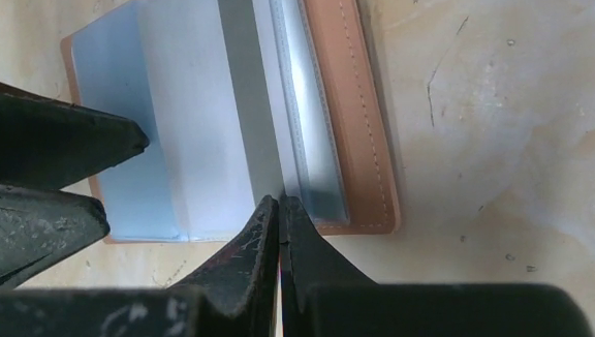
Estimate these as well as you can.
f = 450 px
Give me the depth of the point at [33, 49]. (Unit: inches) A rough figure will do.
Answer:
10 in
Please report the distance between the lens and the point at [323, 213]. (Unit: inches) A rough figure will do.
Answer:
6 in
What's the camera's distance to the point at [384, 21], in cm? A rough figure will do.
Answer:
13 cm
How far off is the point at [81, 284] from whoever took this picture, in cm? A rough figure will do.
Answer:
25 cm
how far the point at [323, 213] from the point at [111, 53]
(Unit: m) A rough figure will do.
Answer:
0.11 m
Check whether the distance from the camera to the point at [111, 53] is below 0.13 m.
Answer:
no
